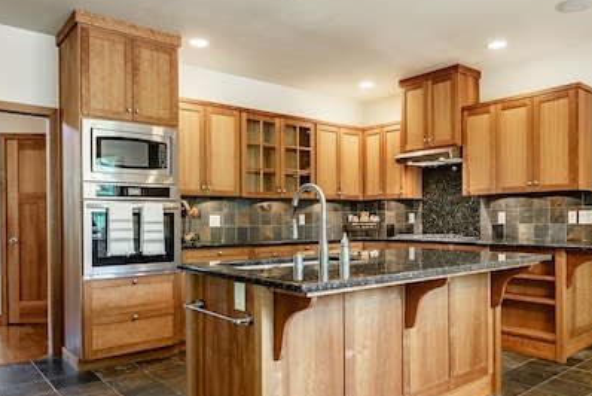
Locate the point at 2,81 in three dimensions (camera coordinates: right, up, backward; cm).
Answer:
(-231, 91, -407)

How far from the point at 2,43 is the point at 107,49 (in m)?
0.90

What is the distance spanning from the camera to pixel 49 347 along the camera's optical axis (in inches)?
167

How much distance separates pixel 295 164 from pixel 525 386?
3409 millimetres

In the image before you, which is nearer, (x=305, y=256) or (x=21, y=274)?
(x=305, y=256)

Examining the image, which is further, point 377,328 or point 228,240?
point 228,240

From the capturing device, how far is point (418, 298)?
2.35 m

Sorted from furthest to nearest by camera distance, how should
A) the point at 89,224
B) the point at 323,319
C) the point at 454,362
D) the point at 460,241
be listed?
the point at 460,241
the point at 89,224
the point at 454,362
the point at 323,319

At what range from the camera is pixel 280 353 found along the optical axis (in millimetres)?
1923

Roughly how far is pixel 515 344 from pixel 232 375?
291 cm

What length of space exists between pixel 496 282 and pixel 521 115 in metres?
2.23

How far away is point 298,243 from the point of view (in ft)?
17.2

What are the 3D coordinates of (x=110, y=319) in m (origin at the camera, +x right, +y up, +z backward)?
(-1.42, -0.94, -3.81)

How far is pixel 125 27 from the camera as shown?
4.01m

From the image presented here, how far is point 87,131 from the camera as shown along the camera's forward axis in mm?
3799

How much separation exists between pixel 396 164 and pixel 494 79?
4.75ft

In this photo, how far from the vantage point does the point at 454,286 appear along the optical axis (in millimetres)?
2687

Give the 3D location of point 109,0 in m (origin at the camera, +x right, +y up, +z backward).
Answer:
(-1.32, 1.40, -3.64)

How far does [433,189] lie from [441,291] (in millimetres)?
3267

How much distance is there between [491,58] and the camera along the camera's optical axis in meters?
4.78

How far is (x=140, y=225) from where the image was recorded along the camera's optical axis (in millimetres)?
3949

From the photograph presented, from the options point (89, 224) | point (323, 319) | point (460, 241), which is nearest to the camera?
point (323, 319)

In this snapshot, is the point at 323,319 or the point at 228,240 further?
the point at 228,240
